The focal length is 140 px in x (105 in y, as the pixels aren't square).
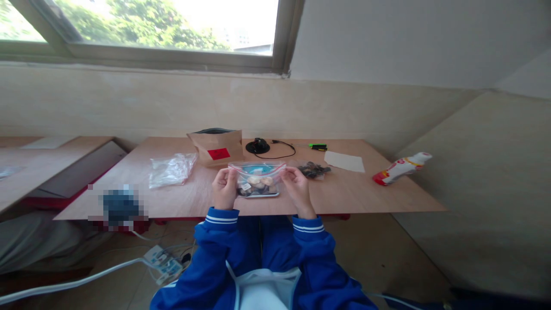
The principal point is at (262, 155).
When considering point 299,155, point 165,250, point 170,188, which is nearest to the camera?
point 170,188

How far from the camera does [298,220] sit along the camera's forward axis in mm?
294

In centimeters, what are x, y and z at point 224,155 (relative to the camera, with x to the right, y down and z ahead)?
(-14.7, -0.2, 52.5)

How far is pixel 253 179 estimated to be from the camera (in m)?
0.299

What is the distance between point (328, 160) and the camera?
657 mm

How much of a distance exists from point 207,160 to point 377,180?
0.682 m

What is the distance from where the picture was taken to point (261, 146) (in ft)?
2.267

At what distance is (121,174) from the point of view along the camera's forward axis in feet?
1.721

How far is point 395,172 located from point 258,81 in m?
0.675

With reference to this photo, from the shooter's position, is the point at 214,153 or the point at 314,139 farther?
the point at 314,139

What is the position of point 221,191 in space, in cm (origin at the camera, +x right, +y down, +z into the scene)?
(-9.0, 10.2, 29.7)

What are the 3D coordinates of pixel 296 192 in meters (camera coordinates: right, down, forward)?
(0.073, 0.106, 0.300)

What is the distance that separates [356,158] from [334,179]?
0.238 meters

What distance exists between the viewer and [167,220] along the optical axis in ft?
2.929

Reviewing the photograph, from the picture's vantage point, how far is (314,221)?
0.282 meters

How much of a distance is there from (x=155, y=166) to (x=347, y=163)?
815 millimetres

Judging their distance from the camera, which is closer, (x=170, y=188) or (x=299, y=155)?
(x=170, y=188)

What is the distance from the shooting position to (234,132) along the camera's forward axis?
0.460 meters

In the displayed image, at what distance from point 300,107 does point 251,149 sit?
34.8 centimetres

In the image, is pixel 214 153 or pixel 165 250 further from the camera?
pixel 165 250

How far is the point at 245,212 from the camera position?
0.430m

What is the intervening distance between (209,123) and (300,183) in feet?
1.926

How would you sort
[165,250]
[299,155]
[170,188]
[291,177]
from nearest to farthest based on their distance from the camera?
[291,177]
[170,188]
[299,155]
[165,250]
